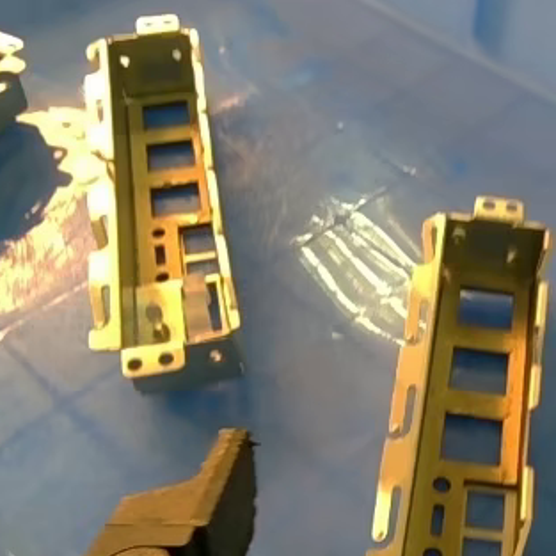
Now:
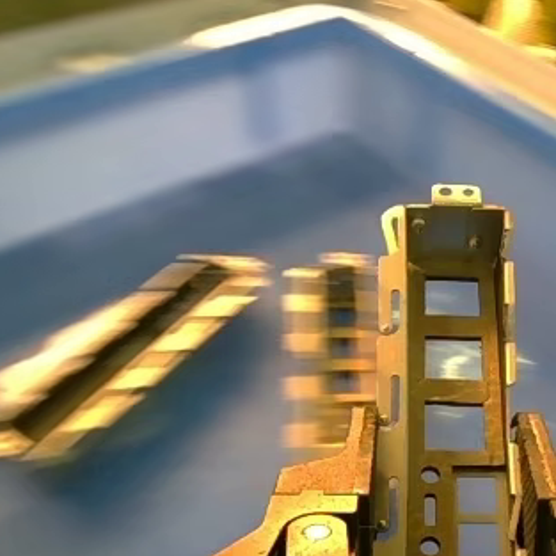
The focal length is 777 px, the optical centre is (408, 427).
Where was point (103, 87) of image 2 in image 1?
out of view
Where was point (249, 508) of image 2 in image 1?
[34, 391]
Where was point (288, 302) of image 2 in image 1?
[82, 104]
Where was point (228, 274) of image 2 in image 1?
out of view
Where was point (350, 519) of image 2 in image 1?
on the gripper
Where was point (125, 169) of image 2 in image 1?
out of view
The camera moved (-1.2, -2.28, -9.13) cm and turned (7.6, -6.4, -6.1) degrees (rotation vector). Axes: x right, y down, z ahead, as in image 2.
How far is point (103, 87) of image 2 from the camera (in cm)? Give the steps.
In image 1: out of view, so can't triangulate
Estimated depth ≈ 37.1 cm
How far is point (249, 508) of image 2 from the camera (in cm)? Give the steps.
In image 1: (34, 391)
Lens distortion: small
With the camera's turn undone = (34, 391) rotated by (-7.6, 6.4, 6.1) degrees = (136, 460)
Disparity in x = 136 − 249 = -113 px
Pixels from centre = 136 − 408 = -272 px
Depth = (focal length × move right − pixels from centre × move ahead) / disparity = (777 × (-1.2) − (-272) × (-9.13)) / (-113) = (-932.4 − 2483.36) / (-113) = -3415.76 / (-113) = 30.2 cm
